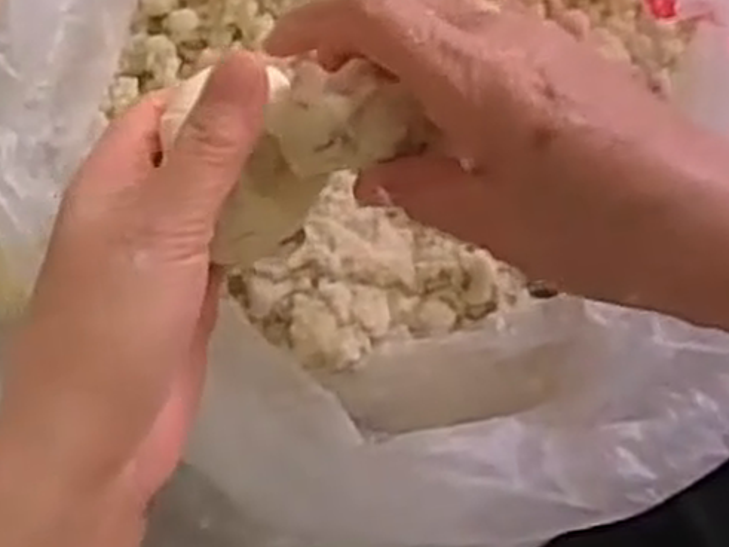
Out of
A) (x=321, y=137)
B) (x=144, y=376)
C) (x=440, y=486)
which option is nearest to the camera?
(x=144, y=376)

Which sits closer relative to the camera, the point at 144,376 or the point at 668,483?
the point at 144,376

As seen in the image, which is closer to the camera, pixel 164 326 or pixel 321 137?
pixel 164 326

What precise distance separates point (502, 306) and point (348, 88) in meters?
0.125

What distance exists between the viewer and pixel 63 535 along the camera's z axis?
1.031ft

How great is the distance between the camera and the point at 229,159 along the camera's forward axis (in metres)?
0.344

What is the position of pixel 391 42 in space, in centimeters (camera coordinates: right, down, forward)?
(0.8, -6.6, 34.0)

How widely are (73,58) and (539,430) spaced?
0.220m

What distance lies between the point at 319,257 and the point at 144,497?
15.1 cm

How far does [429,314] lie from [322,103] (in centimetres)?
12.3

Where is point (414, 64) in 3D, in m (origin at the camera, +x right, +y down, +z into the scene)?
(0.014, -0.060, 0.339)

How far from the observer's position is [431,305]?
0.465 metres

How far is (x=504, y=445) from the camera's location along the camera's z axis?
1.445ft

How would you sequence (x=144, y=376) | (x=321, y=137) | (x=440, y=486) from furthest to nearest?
(x=440, y=486)
(x=321, y=137)
(x=144, y=376)

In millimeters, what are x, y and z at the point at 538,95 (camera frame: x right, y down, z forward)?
(48, -49, 333)

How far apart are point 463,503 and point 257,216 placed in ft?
0.394

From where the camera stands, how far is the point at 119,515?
0.329 metres

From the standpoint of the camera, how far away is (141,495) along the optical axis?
0.336 m

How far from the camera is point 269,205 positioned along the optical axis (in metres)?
0.401

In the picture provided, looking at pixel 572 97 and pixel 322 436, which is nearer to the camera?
pixel 572 97

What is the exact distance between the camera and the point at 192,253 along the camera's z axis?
0.339 meters

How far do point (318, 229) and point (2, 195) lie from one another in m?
0.129

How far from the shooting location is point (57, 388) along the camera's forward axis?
31.8 cm
